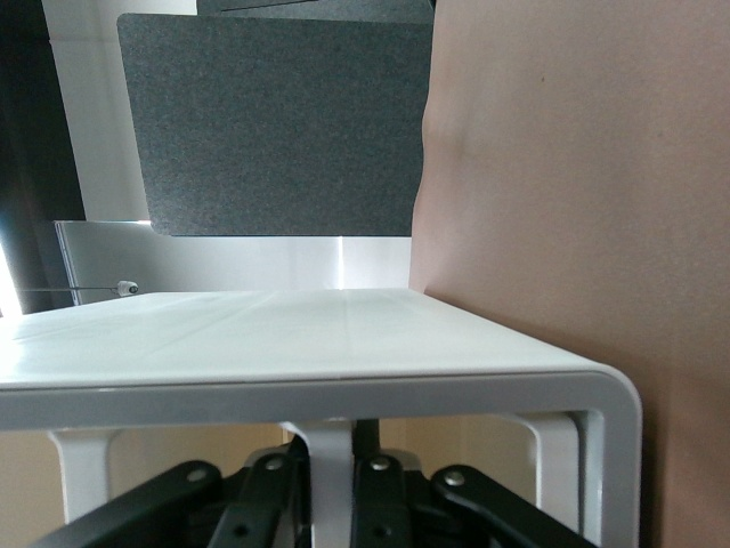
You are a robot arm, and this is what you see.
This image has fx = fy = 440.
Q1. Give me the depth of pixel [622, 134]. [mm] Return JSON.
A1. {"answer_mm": 142}

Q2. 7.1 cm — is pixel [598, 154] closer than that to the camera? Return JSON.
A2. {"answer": false}

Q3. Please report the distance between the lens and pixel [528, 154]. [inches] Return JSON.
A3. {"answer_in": 8.3}

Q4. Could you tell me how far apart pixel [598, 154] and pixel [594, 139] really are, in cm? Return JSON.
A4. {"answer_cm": 0.6}

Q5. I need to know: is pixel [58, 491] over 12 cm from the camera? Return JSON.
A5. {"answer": true}

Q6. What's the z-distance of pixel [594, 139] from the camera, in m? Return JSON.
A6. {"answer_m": 0.157}

